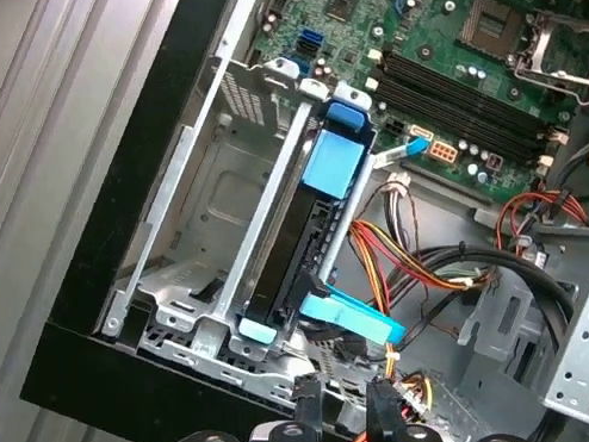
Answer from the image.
what is distance of the disk @ (297, 240) to the camera About 21.8 centimetres
From the camera, how far is pixel (72, 400)? About 19.6 centimetres
how far is it the disk @ (297, 240) to pixel (559, 207) About 20.6 centimetres
Tell me the distance from the viewpoint to pixel (132, 440). About 19.7 centimetres
Depth reading at pixel (559, 207)? About 31.7 centimetres
